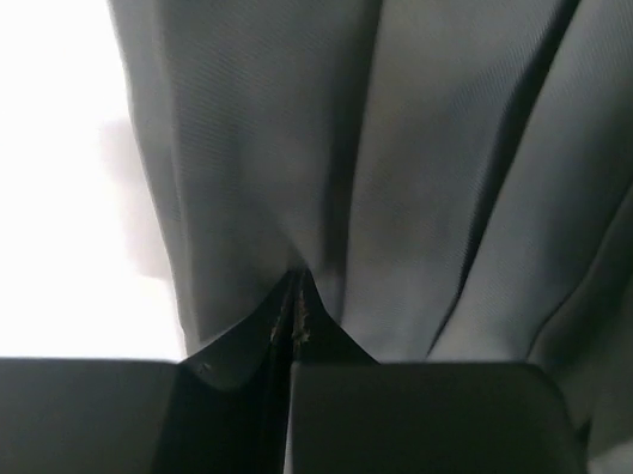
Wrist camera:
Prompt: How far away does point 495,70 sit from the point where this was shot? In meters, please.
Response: The camera sees point 495,70 at a depth of 0.118 m.

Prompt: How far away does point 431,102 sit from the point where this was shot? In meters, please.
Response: The camera sees point 431,102 at a depth of 0.123 m.

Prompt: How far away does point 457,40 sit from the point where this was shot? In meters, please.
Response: The camera sees point 457,40 at a depth of 0.113 m.

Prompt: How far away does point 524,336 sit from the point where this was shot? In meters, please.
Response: The camera sees point 524,336 at a depth of 0.160 m.

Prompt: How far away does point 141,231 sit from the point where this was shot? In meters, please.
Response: The camera sees point 141,231 at a depth of 0.128 m.

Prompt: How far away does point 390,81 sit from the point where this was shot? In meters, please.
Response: The camera sees point 390,81 at a depth of 0.121 m.

